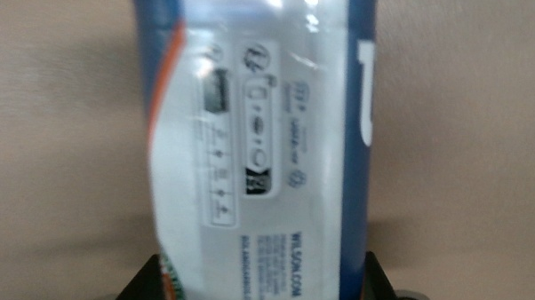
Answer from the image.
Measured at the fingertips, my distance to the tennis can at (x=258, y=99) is 10.5 centimeters.
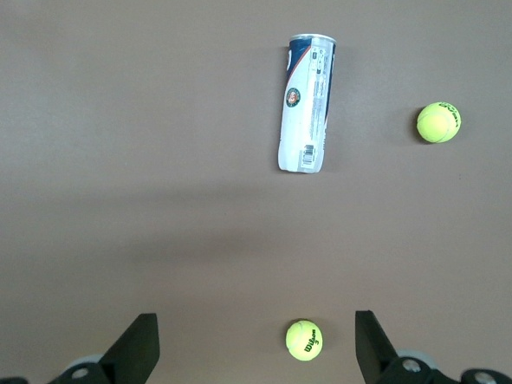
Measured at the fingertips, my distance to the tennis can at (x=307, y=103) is 41.2 centimeters.
